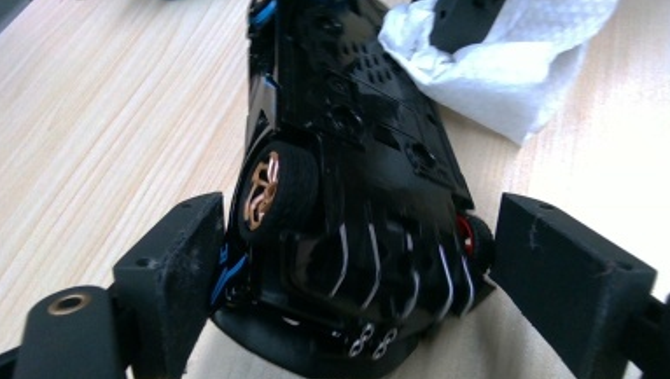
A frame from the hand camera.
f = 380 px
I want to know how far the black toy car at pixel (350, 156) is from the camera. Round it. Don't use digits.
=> three inches
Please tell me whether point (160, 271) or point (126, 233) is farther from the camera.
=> point (126, 233)
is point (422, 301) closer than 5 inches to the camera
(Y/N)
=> Y
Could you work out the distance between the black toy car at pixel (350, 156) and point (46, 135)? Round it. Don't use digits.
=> ten inches
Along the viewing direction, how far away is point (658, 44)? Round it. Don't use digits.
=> six inches
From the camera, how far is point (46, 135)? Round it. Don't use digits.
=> nine inches
